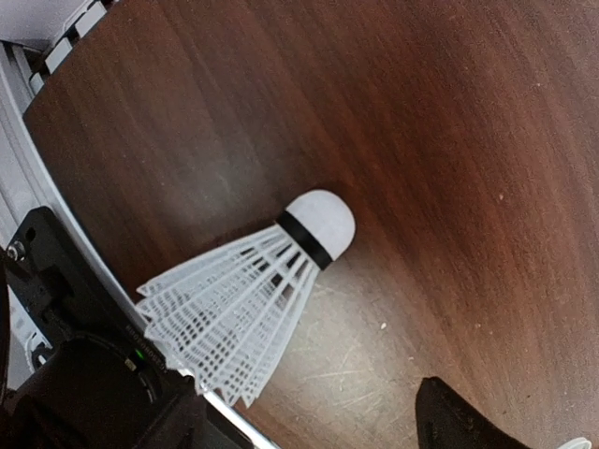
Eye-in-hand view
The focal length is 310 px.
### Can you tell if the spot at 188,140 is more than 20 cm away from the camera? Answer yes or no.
No.

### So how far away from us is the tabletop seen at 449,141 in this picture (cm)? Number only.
12

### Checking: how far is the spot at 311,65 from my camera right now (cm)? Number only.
11

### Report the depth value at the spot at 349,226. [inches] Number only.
5

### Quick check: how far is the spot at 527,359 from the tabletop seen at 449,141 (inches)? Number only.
6

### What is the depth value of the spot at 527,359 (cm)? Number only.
15

